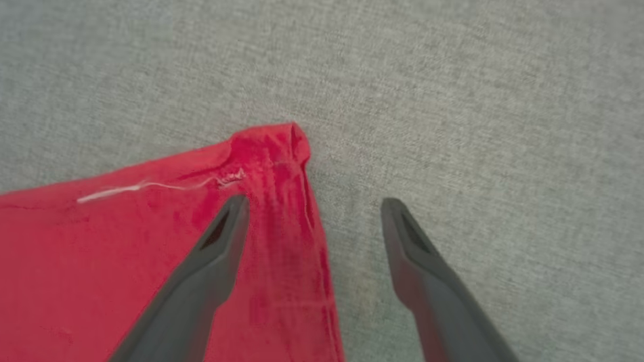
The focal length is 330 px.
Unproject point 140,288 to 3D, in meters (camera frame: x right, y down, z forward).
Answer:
(-0.071, 0.042, 0.126)

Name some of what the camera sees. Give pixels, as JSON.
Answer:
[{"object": "loose white thread", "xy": [139, 186]}]

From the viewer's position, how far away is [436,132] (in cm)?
12.5

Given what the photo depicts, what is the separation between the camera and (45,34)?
0.129 meters

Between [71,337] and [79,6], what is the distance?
13.7 cm

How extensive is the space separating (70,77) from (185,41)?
0.051 meters

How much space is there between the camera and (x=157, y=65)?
12.7 centimetres

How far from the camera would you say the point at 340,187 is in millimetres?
125

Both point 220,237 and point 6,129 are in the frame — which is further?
point 6,129

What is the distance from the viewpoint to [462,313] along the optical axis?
6.9 centimetres

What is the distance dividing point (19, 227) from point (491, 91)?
7.66 inches

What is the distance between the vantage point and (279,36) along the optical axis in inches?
4.99

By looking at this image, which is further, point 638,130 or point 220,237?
point 638,130

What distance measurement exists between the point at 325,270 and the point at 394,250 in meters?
0.042

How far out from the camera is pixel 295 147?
0.124 meters

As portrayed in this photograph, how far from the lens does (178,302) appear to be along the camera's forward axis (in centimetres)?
6.6

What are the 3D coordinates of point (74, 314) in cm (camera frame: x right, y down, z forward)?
(-9.9, 5.4, 12.6)
